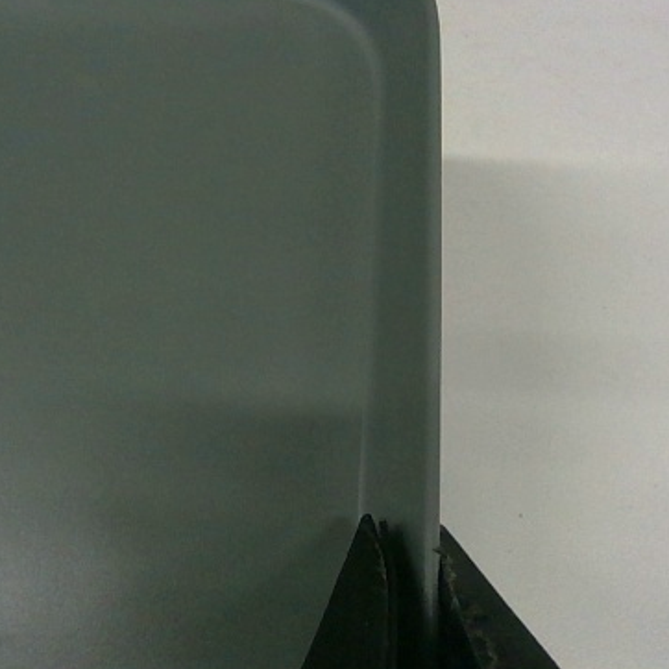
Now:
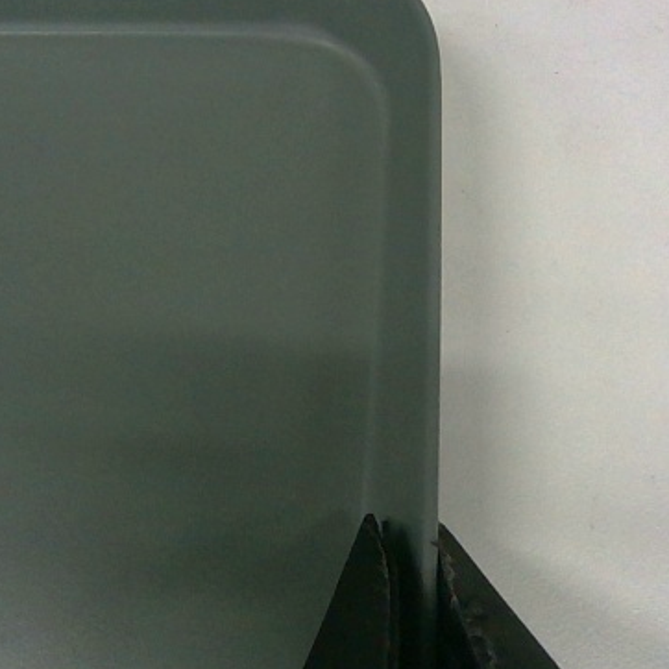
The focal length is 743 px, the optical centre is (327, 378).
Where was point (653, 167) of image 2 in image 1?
[535, 165]
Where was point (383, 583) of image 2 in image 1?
on the gripper
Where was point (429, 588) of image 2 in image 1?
on the gripper
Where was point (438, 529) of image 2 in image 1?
on the gripper
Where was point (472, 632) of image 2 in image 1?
on the gripper
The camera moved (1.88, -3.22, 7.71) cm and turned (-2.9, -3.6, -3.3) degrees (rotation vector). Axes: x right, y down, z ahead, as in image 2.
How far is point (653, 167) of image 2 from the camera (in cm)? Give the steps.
Same point in image 1: (535, 165)
Lens distortion: small
Without the rotation = (535, 165) rotated by (2.9, 3.6, 3.3) degrees = (604, 133)
Parallax in x = 604 − 653 = -49 px
Pixels from centre = 604 − 327 = 277 px
Depth = (focal length × move right − pixels from centre × move ahead) / parallax = (743 × 1.88 − 277 × 7.71) / (-49) = (1396.84 − 2135.67) / (-49) = -738.83 / (-49) = 15.1 cm
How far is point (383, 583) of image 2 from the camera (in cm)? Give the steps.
Same point in image 1: it moves with the camera, so can't triangulate
Estimated depth ≈ 8.2 cm
